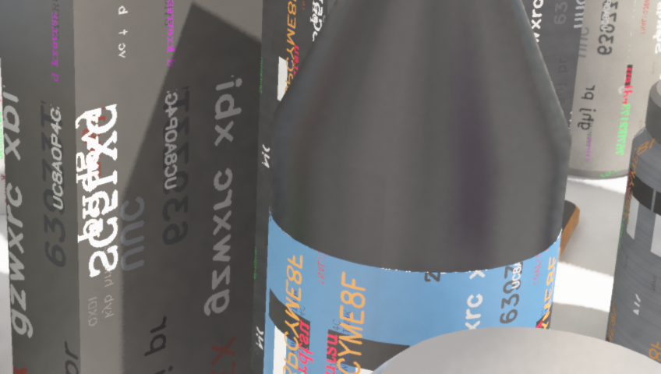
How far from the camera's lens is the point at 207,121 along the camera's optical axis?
0.431 metres

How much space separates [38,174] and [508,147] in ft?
0.604

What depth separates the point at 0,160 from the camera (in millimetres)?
598

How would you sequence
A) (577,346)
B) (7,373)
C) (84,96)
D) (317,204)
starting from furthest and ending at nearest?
(7,373) > (84,96) > (317,204) > (577,346)

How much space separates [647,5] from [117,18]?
34.0 centimetres

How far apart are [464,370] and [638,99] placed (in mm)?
454

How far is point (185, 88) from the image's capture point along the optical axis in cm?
42.0

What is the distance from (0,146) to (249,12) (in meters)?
0.206

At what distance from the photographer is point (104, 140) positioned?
1.318 ft

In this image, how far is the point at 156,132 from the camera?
41.6cm

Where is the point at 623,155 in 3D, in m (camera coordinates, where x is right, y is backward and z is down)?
(0.145, -0.681, -0.016)

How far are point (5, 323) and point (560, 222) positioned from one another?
0.917 feet

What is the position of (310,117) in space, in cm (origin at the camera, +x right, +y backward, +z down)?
(-0.4, -28.2, -1.4)

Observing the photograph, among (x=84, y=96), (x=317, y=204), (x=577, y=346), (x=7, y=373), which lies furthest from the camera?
(x=7, y=373)

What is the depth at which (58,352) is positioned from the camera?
0.427 metres

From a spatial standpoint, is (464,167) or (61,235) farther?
(61,235)

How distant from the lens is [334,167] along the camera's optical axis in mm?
276

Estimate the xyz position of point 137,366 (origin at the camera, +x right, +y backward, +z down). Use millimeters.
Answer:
(-62, -439, 58)

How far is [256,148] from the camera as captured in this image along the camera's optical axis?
1.481 feet

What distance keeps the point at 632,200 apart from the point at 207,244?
142mm

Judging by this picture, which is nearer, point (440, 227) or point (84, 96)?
point (440, 227)

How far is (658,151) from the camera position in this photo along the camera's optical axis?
1.458ft

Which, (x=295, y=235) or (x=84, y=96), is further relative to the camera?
(x=84, y=96)
